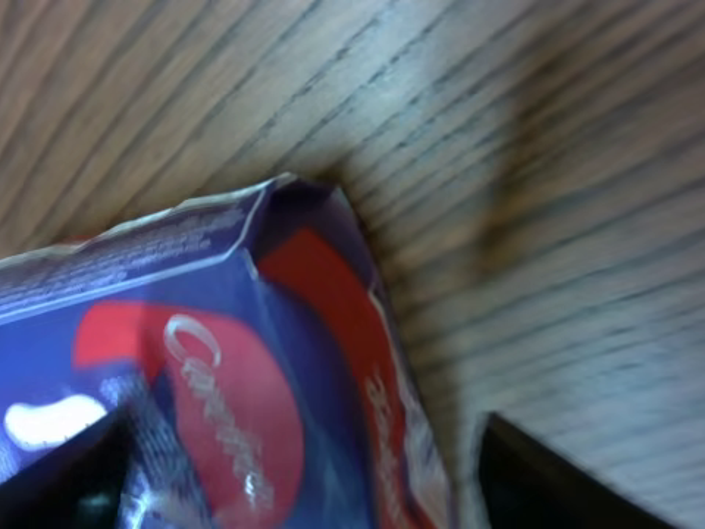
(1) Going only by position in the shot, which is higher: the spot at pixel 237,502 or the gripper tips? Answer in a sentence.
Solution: In the shot, the gripper tips appear higher than the spot at pixel 237,502.
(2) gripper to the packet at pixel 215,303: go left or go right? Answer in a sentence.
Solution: With the gripper as reference, the packet at pixel 215,303 sits to the left.
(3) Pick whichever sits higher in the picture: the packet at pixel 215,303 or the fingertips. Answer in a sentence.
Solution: In the picture, the packet at pixel 215,303 appears higher than the fingertips.
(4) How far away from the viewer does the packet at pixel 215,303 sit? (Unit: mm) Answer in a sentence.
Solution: Looking through the camera, the packet at pixel 215,303 is about 78 mm away.
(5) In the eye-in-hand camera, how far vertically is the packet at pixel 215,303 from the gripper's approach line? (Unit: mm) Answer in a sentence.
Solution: In the gripper's frame, the packet at pixel 215,303's up/down displacement from the approach line is 33 mm up.
